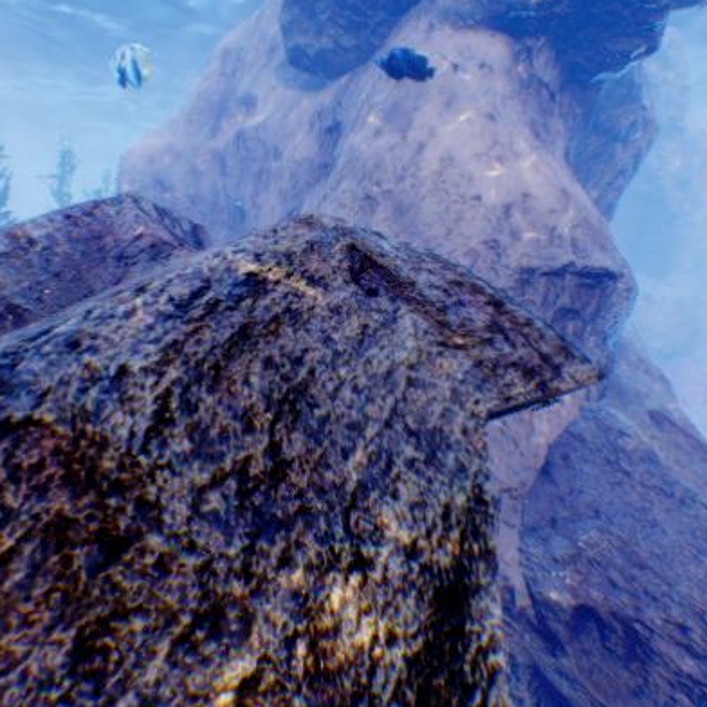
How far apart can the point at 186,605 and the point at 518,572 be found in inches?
191

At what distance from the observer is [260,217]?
31.6 feet

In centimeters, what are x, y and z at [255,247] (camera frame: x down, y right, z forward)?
(-34, -31, 175)

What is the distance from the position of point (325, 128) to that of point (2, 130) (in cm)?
3875

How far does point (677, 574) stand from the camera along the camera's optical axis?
4.97 metres

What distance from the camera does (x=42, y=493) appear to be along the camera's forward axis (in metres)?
1.20

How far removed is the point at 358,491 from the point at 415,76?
6.14 meters

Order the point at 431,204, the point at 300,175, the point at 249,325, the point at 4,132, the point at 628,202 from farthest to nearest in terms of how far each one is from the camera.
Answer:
the point at 4,132 → the point at 628,202 → the point at 300,175 → the point at 431,204 → the point at 249,325

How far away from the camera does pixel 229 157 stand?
10684 mm

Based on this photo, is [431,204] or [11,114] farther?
[11,114]

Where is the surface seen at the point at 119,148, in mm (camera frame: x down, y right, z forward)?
(-17370, -19772, 45848)

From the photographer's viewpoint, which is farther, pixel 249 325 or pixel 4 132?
pixel 4 132

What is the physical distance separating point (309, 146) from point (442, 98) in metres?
2.88

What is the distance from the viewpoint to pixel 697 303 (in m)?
23.0

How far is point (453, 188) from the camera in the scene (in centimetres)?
662

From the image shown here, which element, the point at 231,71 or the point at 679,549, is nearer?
the point at 679,549

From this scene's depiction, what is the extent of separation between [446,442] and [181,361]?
0.75m

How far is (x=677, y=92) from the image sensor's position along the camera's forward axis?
19.9 meters

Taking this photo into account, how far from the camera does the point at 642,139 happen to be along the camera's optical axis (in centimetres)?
1070

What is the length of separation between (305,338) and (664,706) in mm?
4598

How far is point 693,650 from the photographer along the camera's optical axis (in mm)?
4702

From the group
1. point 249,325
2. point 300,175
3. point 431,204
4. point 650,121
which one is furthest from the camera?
point 650,121

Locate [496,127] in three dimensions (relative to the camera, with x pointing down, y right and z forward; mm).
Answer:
(-2835, 1774, 6897)
